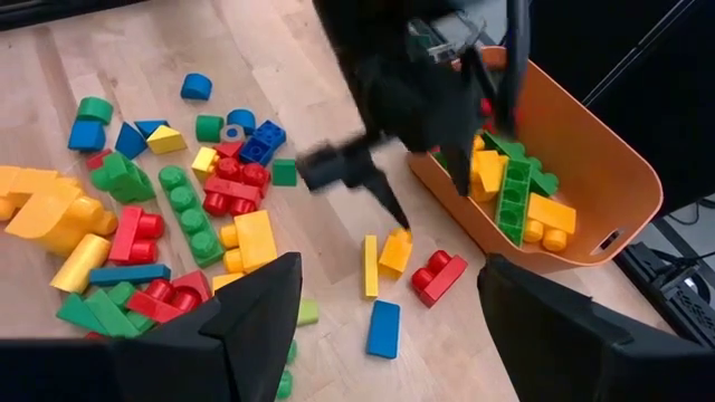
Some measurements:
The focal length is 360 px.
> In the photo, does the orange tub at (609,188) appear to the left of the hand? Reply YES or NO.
NO.
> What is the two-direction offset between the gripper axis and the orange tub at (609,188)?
Right: 28.7 cm; down: 7.8 cm.
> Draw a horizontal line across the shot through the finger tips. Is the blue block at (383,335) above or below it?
Below.
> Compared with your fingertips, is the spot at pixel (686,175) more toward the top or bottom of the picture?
Top.
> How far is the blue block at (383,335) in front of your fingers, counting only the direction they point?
Around 21.5 cm.
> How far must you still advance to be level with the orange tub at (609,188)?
Around 31.1 cm.
